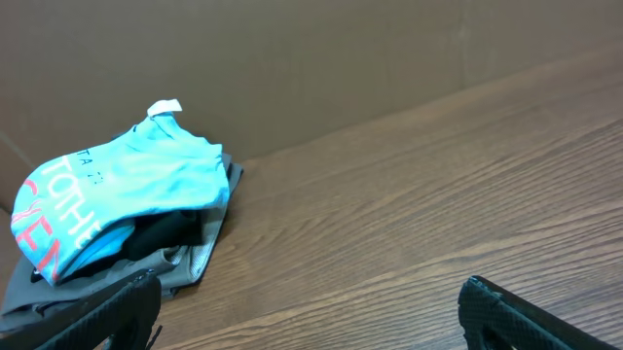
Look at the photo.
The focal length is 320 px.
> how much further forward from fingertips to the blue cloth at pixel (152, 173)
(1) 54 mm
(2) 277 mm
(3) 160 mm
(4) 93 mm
2
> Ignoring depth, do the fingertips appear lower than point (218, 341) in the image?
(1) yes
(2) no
2
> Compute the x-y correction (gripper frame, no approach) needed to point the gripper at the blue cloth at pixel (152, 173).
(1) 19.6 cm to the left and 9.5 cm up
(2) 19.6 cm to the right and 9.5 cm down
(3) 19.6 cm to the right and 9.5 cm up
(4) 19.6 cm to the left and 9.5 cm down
4
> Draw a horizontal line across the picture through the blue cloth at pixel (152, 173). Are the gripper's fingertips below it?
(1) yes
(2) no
1
